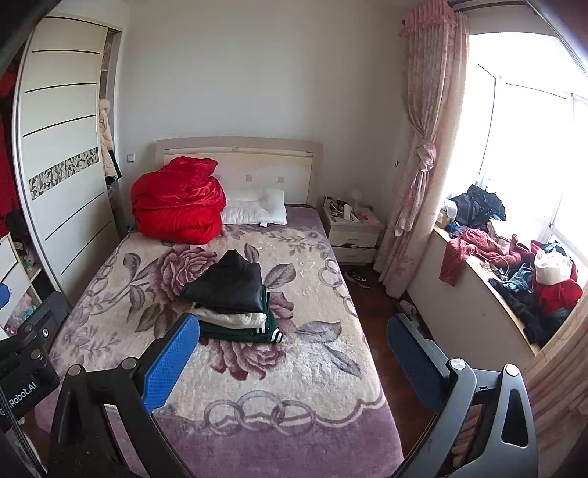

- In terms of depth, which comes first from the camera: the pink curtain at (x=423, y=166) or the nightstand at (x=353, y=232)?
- The pink curtain
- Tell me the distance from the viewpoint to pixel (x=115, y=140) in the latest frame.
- 189 centimetres
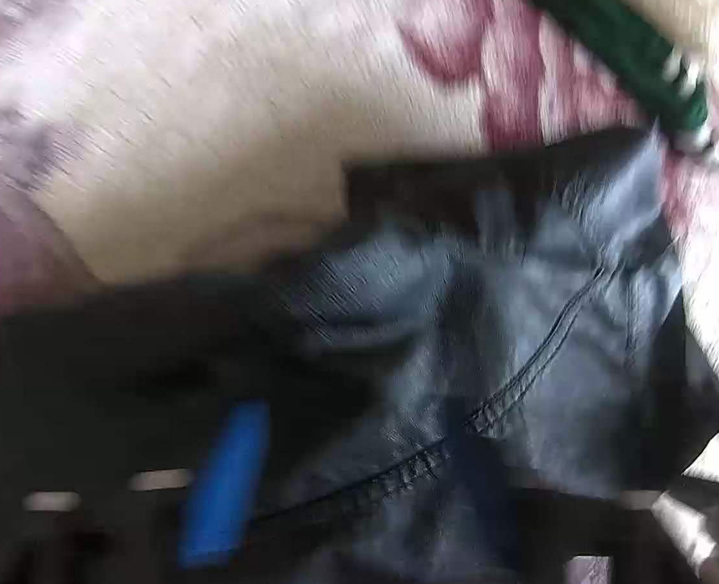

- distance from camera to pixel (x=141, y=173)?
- 16 centimetres
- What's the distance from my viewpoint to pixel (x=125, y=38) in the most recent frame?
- 17 centimetres
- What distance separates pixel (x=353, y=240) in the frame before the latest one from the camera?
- 247 centimetres
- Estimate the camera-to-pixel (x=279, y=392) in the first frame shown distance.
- 85 centimetres
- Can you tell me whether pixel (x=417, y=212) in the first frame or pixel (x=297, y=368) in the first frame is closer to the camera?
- Pixel (x=297, y=368) in the first frame
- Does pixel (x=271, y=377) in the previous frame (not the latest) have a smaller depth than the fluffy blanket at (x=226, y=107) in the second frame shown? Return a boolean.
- False
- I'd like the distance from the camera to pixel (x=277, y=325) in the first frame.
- 119 centimetres
